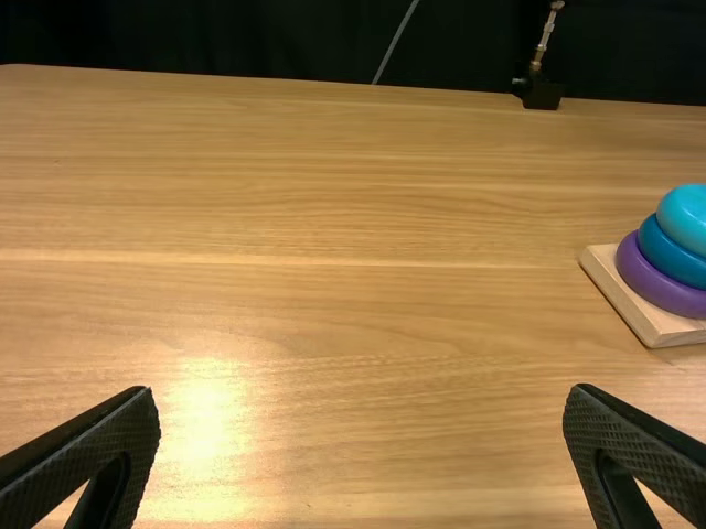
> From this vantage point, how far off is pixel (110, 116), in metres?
About 0.456 metres.
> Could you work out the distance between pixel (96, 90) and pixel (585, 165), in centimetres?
About 55.7 centimetres.
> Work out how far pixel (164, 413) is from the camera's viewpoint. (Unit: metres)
About 0.219 metres.
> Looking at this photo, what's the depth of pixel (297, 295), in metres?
About 0.287 metres.
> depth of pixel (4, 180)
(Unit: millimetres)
About 356 millimetres.
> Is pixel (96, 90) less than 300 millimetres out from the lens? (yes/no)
No.
